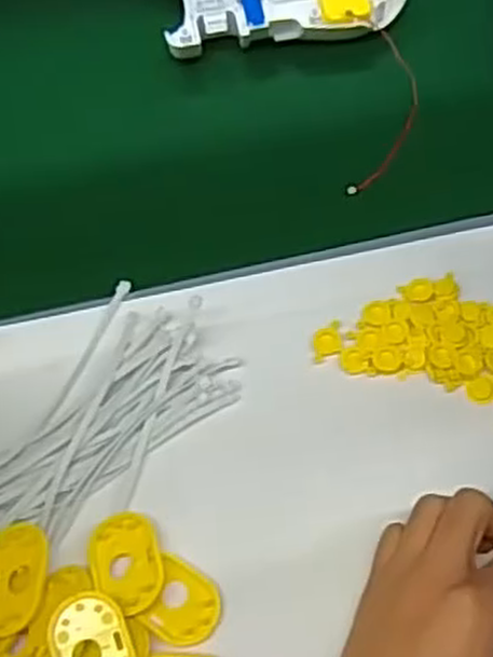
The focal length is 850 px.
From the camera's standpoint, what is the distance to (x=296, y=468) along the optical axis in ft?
1.66

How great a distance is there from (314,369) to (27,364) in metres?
0.18

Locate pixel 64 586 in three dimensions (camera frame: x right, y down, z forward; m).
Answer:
(-0.092, 0.132, 0.459)

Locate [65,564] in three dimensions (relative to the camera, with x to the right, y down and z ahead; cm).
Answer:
(-9.5, 12.5, 47.7)

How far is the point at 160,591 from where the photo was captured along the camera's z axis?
1.492ft

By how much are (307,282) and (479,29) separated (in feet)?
0.89

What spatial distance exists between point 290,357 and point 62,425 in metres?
0.14

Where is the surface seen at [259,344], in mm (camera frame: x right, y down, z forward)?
(9, 9, 517)

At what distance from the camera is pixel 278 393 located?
515 mm

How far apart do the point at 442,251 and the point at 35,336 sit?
0.26 metres

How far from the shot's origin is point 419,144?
2.188 ft

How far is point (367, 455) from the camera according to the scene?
1.660 feet

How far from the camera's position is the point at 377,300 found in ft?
1.75

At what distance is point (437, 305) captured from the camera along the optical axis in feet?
1.71

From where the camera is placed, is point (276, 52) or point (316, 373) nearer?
point (316, 373)

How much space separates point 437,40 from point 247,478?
367 millimetres

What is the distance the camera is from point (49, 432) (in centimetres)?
50.9

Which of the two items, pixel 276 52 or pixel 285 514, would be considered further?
pixel 276 52

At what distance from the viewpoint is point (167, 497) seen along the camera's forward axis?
1.617ft

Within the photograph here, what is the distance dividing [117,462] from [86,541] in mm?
44
